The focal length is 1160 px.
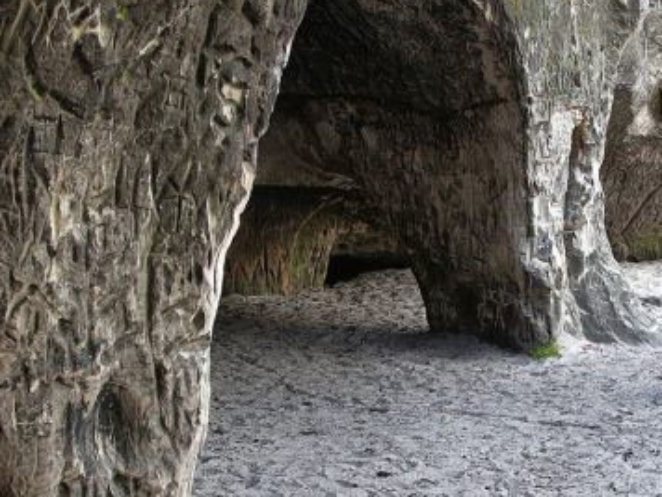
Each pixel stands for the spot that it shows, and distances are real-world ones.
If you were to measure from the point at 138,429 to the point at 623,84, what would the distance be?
740 centimetres

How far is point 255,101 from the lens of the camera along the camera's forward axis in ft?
9.95

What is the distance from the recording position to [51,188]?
266 cm

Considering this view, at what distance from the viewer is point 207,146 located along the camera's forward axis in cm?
293

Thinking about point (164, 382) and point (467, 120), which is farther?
point (467, 120)

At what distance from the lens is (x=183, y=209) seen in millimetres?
2924

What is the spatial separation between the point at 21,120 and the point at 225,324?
18.2 ft

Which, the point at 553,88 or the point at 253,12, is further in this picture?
the point at 553,88

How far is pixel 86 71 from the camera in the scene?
2.66 m

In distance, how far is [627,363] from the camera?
21.6 feet

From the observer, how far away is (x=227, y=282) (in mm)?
9305

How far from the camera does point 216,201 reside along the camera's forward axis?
2978mm

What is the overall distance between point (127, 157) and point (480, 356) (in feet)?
14.4

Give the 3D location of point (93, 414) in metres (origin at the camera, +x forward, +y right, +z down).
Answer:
(2.86, -0.57, 0.40)

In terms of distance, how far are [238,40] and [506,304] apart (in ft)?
14.0

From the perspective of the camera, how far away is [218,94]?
2948 millimetres

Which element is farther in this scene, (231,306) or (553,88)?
(231,306)

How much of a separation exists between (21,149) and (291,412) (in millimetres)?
3520

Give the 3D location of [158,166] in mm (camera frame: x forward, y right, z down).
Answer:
(2870, -415, -198)

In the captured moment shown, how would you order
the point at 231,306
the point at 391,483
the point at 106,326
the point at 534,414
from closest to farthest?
1. the point at 106,326
2. the point at 391,483
3. the point at 534,414
4. the point at 231,306

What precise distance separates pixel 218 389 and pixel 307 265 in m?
3.29

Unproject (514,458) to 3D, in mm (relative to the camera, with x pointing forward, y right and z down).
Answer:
(5022, 806, 926)

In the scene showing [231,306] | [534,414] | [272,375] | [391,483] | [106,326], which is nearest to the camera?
[106,326]
